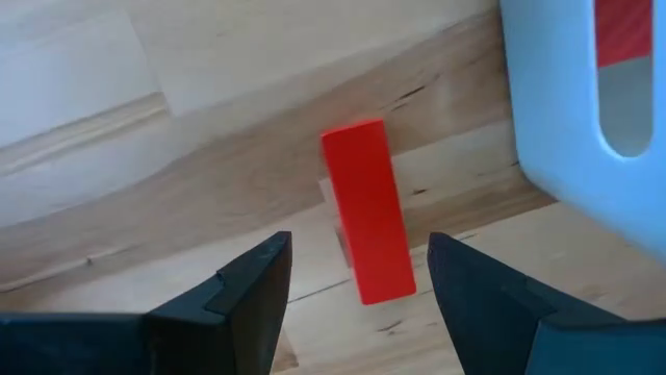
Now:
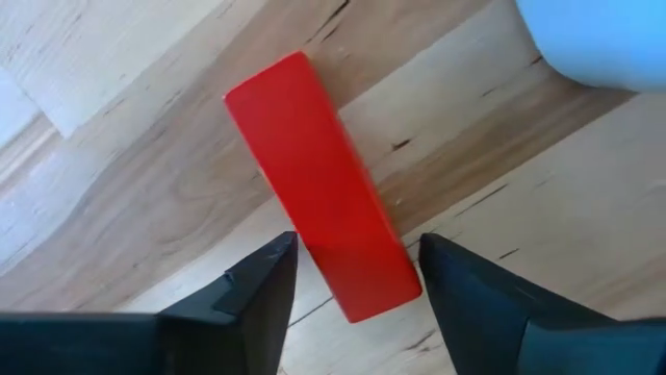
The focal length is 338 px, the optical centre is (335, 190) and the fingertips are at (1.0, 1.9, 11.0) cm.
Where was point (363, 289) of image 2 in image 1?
[377, 281]
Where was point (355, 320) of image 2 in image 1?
[366, 302]
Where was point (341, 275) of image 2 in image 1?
[366, 268]
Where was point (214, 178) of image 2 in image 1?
[284, 179]
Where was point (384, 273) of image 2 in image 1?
[391, 274]
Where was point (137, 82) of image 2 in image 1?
[247, 96]
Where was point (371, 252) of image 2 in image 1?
[388, 258]
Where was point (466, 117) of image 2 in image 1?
[464, 185]
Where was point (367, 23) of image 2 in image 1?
[424, 109]
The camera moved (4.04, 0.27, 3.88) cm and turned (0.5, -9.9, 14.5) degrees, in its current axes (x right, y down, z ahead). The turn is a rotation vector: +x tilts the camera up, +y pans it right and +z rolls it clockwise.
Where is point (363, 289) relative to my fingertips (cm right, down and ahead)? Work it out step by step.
Match in image 1: (377, 281)
Lens distortion: small
Without the rotation = (377, 281) rotated by (-0.5, 9.9, -14.5) degrees = (461, 267)
Disparity in x = 461 - 363 = 98 px
Pixels from centre = 461 - 335 = 126 px
Depth = (focal length · move right - pixels from centre · move ahead) / disparity = (338 · 4.04 - 126 · 3.88) / 98 = (1365.52 - 488.88) / 98 = 876.64 / 98 = 8.9 cm
Right of the camera = (x - centre x) · depth / focal length = (363 - 335) · 8.9 / 338 = 0.7 cm
Down from the camera = (y - centre y) · depth / focal length = (289 - 190) · 8.9 / 338 = 2.6 cm
Offset = (right, down, depth) - fingertips = (0.7, 2.6, 8.9) - (1.0, 1.9, 11.0) = (-0.3, 0.7, -2.1) cm
Would closing now pinch that exact spot? yes
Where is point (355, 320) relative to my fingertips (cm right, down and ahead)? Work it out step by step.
Match in image 1: (366, 302)
Lens distortion: small
Without the rotation = (366, 302) rotated by (-0.5, 9.9, -14.5) degrees = (455, 290)
Disparity in x = 455 - 355 = 100 px
Pixels from centre = 455 - 335 = 120 px
Depth = (focal length · move right - pixels from centre · move ahead) / disparity = (338 · 4.04 - 120 · 3.88) / 100 = (1365.52 - 465.6) / 100 = 899.92 / 100 = 9.0 cm
Right of the camera = (x - centre x) · depth / focal length = (355 - 335) · 9.0 / 338 = 0.5 cm
Down from the camera = (y - centre y) · depth / focal length = (320 - 190) · 9.0 / 338 = 3.5 cm
Offset = (right, down, depth) - fingertips = (0.5, 3.5, 9.0) - (1.0, 1.9, 11.0) = (-0.5, 1.6, -2.0) cm
Would closing now pinch that exact spot? yes
